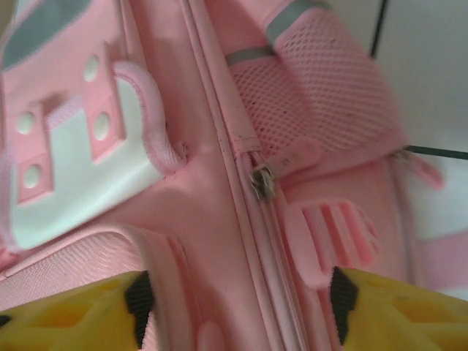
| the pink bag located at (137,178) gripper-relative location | Left: 1.8 in, then up: 0.6 in, then forward: 1.9 in. |
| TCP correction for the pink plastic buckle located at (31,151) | Left: 4.7 in, then up: 0.5 in. |
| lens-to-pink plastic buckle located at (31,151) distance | 6.5 in. |
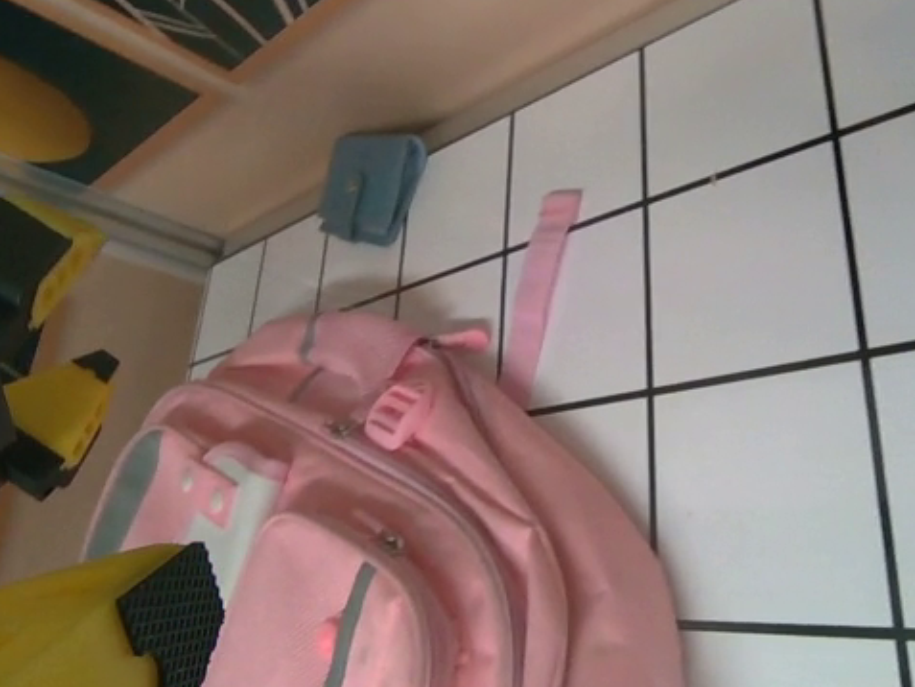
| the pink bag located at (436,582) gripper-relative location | Left: 2.1 in, then down: 6.7 in, then forward: 6.3 in. |
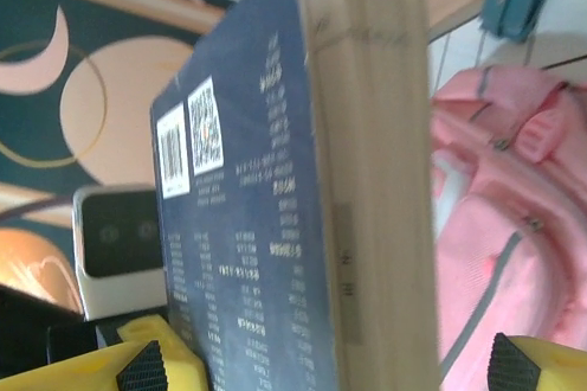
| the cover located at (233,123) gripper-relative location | Left: 0.9 in, then up: 1.3 in, then forward: 1.9 in. |
